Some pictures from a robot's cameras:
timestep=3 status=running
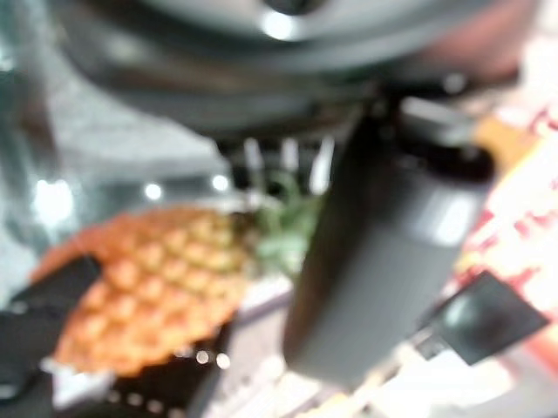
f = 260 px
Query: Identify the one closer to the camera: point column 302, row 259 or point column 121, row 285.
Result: Point column 302, row 259
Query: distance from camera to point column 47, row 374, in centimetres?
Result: 10.6 cm
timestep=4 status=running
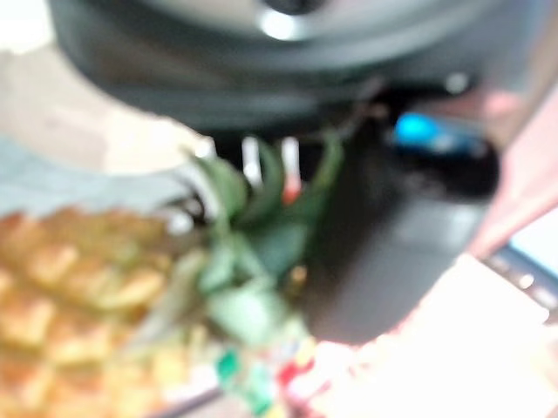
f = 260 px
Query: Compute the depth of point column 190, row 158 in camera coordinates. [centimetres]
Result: 7.6 cm
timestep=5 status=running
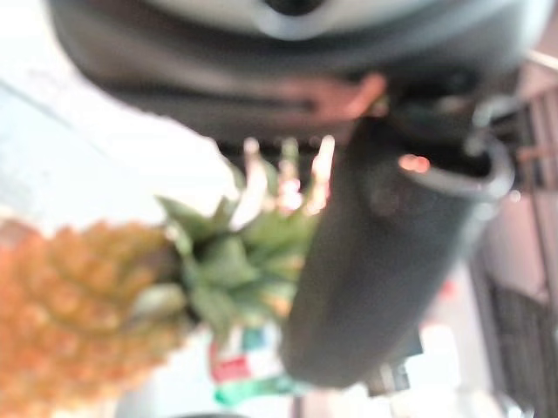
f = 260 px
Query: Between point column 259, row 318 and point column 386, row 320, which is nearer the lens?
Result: Point column 386, row 320
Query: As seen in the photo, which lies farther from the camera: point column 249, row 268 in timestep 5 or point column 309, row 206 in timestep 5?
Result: Point column 249, row 268 in timestep 5
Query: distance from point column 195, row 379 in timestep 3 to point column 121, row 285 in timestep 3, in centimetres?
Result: 7.8 cm
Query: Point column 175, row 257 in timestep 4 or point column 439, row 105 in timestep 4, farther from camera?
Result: Point column 175, row 257 in timestep 4
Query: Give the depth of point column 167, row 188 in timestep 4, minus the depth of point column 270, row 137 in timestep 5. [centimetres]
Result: 11.4 cm
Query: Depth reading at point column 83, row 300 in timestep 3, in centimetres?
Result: 11.9 cm
